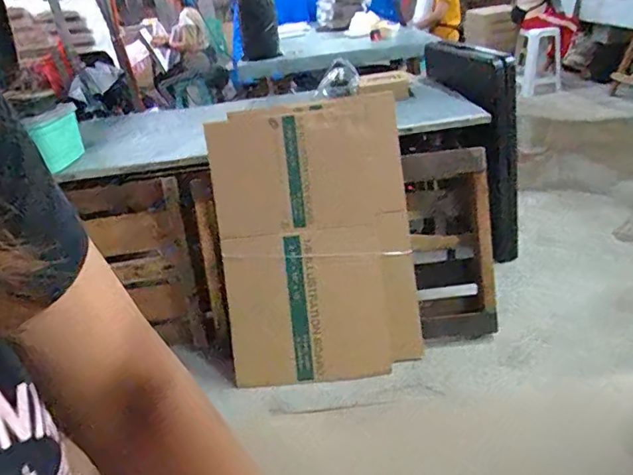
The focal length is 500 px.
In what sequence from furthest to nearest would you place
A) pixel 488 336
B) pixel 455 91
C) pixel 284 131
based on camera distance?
pixel 455 91
pixel 488 336
pixel 284 131

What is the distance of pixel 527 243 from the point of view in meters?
2.339

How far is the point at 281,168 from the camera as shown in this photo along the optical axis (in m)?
1.663

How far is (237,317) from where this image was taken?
5.704 ft

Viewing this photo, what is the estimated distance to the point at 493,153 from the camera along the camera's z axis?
1850mm

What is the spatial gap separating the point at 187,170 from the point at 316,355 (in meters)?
0.784

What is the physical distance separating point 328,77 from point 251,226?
0.922 metres

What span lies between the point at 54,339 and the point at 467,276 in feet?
5.705

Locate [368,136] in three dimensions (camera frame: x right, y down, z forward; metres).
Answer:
(0.174, -0.335, 1.671)

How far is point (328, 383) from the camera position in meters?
1.734

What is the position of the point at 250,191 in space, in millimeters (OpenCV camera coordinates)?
(-224, -156, 1700)

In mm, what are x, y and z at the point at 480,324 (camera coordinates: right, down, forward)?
(611, 322, 1865)

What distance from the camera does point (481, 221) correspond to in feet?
6.059

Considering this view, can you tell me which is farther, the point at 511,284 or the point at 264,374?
the point at 511,284

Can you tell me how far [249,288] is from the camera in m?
1.723

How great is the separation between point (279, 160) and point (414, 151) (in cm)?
73.3

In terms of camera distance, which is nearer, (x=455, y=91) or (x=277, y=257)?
(x=277, y=257)

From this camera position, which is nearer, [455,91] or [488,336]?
[488,336]

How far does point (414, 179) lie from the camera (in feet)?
7.033

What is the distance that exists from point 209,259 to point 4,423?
1.539m

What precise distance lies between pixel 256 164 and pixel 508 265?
1.305 m

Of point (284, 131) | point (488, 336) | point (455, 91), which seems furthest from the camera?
point (455, 91)

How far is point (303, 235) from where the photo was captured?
1.675 meters
